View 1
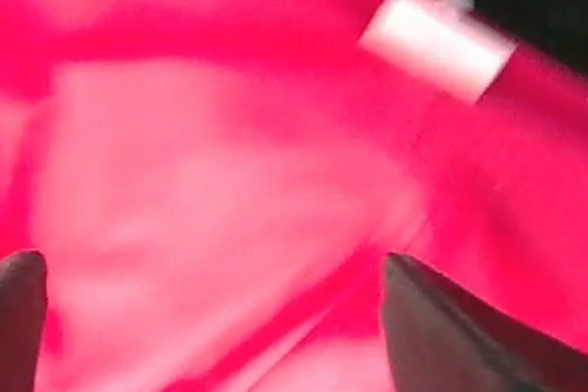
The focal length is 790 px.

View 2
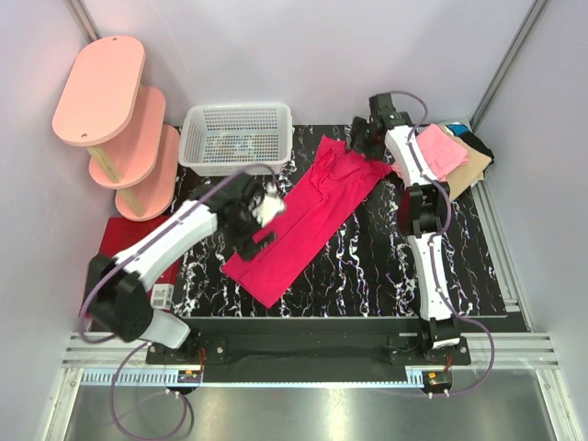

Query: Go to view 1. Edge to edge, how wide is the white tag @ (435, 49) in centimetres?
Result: about 1.5 cm
